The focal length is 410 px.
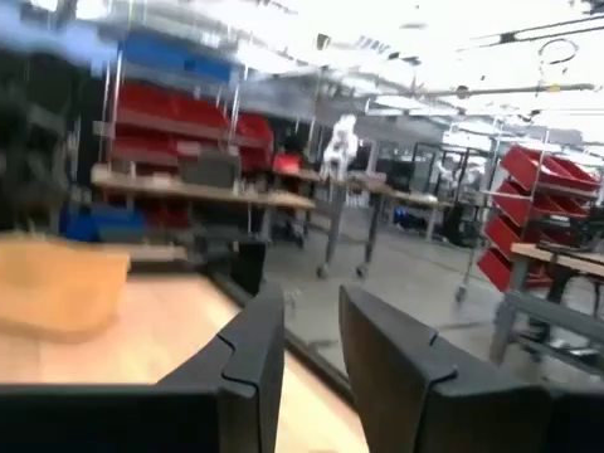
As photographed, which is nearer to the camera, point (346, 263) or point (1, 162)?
point (1, 162)

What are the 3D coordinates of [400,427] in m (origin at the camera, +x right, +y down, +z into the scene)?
(0.016, 0.033, 0.068)

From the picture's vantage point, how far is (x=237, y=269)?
271.6cm

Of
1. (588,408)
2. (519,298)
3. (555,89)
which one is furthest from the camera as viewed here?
(555,89)

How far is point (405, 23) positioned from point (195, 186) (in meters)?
2.589

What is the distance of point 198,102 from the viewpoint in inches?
144.84

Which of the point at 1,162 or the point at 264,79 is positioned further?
the point at 264,79

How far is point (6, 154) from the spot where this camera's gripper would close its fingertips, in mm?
511

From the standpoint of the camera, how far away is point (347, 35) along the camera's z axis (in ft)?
14.292

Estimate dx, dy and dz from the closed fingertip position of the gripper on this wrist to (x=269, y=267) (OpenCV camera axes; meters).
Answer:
(-0.329, 0.387, 3.905)

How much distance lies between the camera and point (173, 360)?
0.477m

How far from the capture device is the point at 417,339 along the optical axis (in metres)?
0.076

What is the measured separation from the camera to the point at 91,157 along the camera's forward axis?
3.390 meters

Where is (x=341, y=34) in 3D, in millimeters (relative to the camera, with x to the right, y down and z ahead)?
(410, -2034, 4338)

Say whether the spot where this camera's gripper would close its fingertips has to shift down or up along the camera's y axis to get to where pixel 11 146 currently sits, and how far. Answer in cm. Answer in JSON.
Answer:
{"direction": "up", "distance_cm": 11.7}

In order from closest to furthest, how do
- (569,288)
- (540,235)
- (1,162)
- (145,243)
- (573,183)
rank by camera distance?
1. (1,162)
2. (145,243)
3. (569,288)
4. (540,235)
5. (573,183)

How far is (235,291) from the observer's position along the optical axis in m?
0.711

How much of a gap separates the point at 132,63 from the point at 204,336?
3576mm

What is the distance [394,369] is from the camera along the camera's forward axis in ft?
0.230

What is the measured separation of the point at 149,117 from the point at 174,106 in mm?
254

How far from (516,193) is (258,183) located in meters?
2.276

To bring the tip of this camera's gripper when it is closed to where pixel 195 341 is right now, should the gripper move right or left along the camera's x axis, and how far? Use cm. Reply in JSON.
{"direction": "left", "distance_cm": 14.6}

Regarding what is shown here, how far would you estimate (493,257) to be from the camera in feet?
13.020

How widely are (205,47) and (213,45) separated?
0.092 meters

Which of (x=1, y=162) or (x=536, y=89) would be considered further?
(x=536, y=89)

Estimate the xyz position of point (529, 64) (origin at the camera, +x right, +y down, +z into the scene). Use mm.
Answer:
(2507, -1795, 4681)

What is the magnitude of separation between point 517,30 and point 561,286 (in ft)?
7.624
